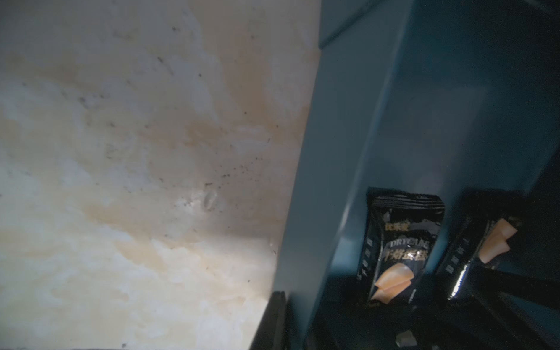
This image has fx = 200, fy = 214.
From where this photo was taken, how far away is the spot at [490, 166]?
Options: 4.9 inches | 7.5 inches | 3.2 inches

4.9 inches

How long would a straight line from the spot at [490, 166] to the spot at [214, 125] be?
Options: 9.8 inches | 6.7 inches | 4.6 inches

6.7 inches

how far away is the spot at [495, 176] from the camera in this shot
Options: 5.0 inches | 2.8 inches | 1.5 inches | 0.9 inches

5.0 inches

